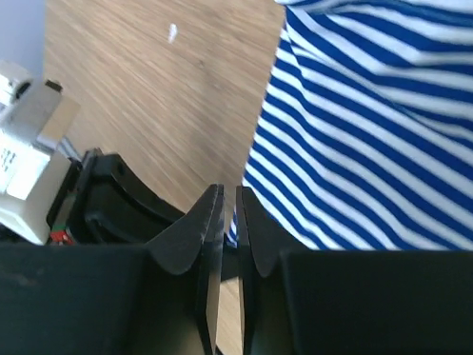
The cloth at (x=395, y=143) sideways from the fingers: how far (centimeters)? About 7.3 centimeters right.
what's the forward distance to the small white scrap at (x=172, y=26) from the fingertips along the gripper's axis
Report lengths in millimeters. 192 millimeters along the approach axis.
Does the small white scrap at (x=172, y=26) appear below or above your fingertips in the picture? The small white scrap at (x=172, y=26) appears above the fingertips in the picture.
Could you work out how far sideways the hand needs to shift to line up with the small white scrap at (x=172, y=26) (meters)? 0.049 meters left or so.
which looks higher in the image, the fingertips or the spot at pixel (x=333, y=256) In the image, the fingertips appear higher than the spot at pixel (x=333, y=256).
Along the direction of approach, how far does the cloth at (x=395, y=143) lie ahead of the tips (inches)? That'd be 1.0 inches.
